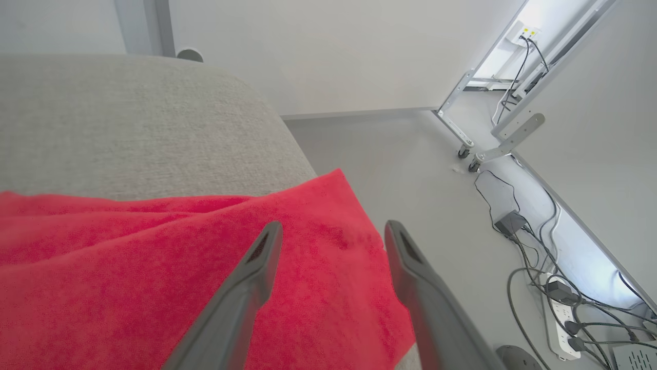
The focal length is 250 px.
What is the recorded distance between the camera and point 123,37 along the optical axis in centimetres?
33.9

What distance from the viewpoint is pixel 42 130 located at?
18.7 centimetres

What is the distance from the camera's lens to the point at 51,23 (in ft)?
0.932

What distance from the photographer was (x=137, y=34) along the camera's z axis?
1.144 feet

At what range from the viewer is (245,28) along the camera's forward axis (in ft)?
1.442

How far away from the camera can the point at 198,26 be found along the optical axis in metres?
0.405

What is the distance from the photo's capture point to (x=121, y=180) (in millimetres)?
186

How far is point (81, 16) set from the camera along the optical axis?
296 millimetres

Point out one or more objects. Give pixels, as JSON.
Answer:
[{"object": "pale grey floor", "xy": [421, 169]}, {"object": "red soft-fabric jersey-style shirt", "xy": [129, 267]}, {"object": "grey woven-fabric worktop", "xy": [129, 118]}]
